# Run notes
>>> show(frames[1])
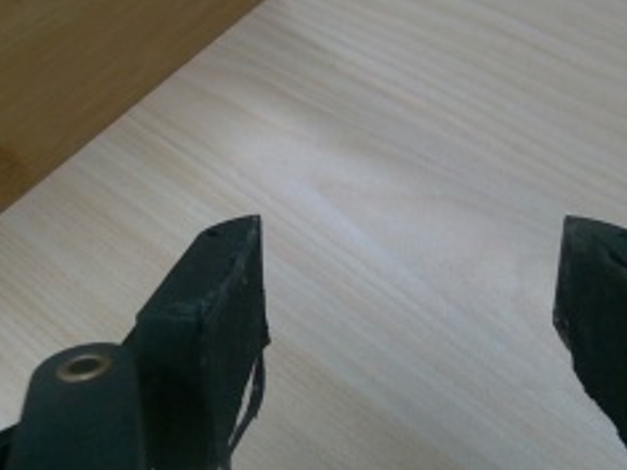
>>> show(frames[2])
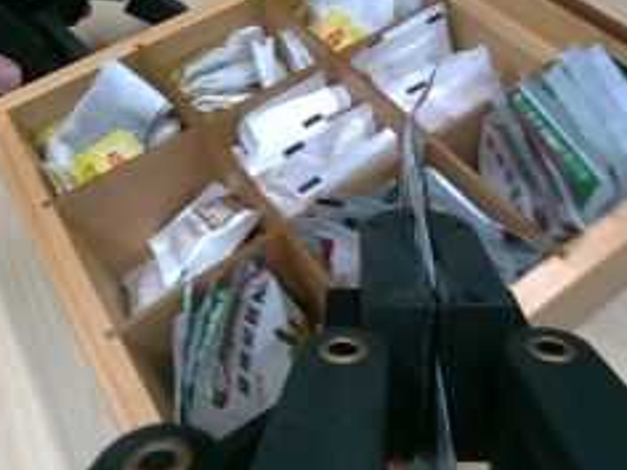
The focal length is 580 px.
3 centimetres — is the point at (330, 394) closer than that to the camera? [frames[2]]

No

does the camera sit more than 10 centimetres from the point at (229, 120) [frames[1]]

Yes

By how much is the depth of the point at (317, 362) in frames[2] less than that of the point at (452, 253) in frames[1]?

12.5 centimetres

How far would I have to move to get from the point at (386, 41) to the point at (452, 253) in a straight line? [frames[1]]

10.9 centimetres

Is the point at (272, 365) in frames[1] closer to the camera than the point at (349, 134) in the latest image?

Yes

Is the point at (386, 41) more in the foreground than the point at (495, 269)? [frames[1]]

No

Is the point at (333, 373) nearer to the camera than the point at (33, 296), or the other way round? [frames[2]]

The point at (333, 373)

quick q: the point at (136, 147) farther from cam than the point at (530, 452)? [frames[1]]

Yes

